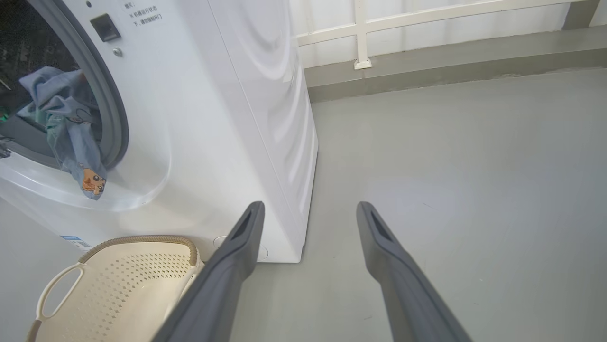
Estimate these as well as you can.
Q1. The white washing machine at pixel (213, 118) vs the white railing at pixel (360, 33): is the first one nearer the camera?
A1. Yep

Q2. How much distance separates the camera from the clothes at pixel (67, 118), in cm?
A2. ~28.6cm

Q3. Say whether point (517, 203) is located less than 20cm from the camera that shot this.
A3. Nope

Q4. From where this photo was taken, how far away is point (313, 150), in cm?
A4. ~64.4cm

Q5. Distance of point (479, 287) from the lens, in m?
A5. ~0.363m

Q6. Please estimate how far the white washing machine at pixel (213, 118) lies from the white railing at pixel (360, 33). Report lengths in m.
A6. ~0.821m

